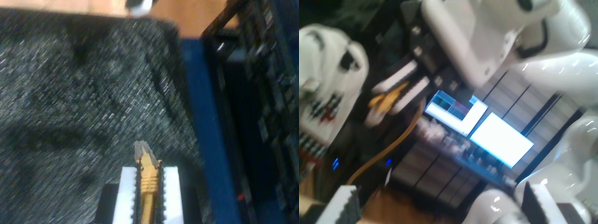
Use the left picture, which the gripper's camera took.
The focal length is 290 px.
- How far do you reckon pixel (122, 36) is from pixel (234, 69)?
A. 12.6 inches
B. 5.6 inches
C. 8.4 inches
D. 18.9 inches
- C
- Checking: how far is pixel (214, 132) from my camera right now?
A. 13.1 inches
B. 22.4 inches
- B
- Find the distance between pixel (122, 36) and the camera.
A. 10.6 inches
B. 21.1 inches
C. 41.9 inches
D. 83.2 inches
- B
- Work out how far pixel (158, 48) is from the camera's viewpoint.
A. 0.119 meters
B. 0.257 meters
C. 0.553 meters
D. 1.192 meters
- C
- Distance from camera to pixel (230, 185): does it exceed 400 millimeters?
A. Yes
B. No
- A
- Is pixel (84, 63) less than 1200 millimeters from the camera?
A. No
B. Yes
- B
